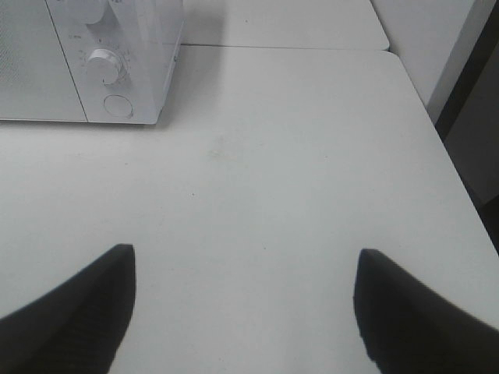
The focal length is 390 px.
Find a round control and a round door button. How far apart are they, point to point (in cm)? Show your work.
Round control: at (104, 65), depth ≈ 44.1 cm
Round door button: at (118, 107), depth ≈ 50.2 cm
Gap in the image plane ≈ 3.7 cm
Depth gap = 50.2 - 44.1 = 6.1 cm
Straight-line distance = √(gap in the image plane² + depth gap²) = √(3.7² + 6.1²) = 7.1 cm
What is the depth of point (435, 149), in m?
0.520
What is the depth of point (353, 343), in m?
0.343
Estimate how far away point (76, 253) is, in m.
0.400
